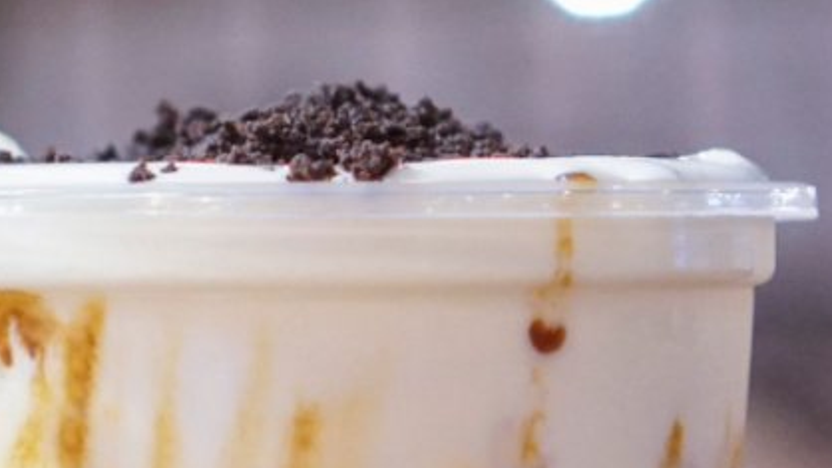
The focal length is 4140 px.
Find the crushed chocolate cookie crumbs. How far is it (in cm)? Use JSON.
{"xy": [309, 134], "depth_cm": 37.6}
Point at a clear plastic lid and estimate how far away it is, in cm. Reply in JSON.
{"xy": [279, 220], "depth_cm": 36.5}
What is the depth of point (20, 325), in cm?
37.4
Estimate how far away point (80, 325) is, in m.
0.372
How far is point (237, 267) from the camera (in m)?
0.367
